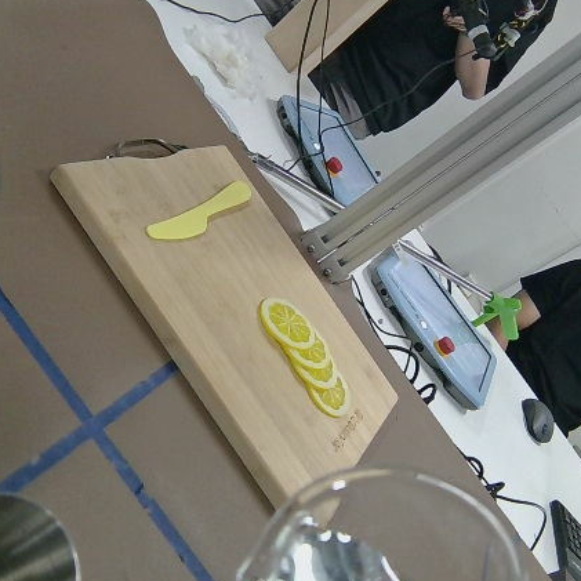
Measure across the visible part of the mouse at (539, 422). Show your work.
Actual size ≈ 8.8 cm
Opposite edges: (534, 398), (543, 441)
Apparent size = √((543 - 534)² + (441 - 398)²) = 44 px
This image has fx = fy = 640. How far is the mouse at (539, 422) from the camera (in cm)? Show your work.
Depth = focal length × actual size / apparent size = 640 × 8.8 / 44 = 128.0 cm
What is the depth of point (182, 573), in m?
0.388
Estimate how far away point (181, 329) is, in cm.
47.6
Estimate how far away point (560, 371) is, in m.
1.729
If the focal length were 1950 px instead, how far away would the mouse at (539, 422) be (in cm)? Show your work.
Depth = focal length × actual size / apparent size = 1950 × 8.8 / 44 = 390.0 cm
